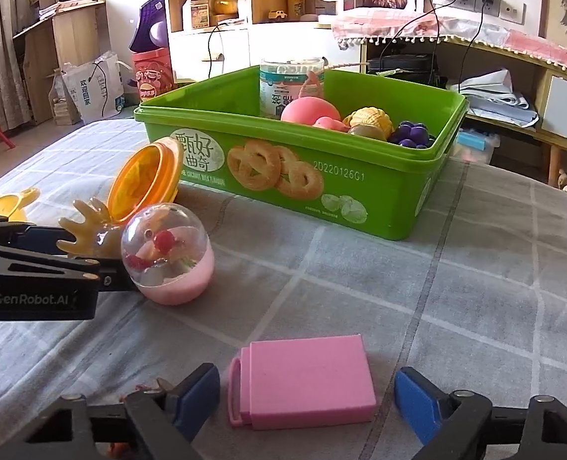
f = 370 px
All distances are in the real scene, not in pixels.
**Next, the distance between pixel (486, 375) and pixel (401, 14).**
The distance separating pixel (486, 375) and pixel (401, 14) is roughly 1.141 m.

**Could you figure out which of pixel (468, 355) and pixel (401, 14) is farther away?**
Of the pair pixel (468, 355) and pixel (401, 14), the one farther out is pixel (401, 14).

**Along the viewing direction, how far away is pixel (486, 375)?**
By my estimate, pixel (486, 375) is 0.148 m from the camera.

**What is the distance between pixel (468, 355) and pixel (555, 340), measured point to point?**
Going straight from pixel (468, 355) to pixel (555, 340) covers 0.061 m.

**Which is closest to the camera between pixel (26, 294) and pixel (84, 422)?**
Comparing how far pixel (26, 294) and pixel (84, 422) are from the camera, the nearer is pixel (84, 422).

